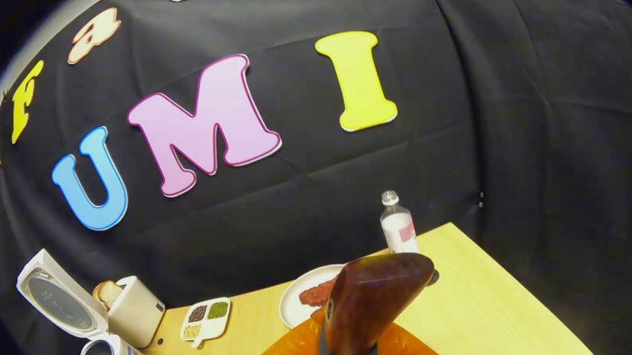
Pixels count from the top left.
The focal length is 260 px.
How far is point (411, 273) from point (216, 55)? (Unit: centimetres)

~69.5 centimetres.

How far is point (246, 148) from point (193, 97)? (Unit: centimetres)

~21.7 centimetres.

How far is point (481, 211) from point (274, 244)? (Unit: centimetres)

~74.8 centimetres.

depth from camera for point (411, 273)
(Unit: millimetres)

~76 millimetres.

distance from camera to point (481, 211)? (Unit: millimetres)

~800 millimetres.

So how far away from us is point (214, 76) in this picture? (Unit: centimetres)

~57.1 centimetres.

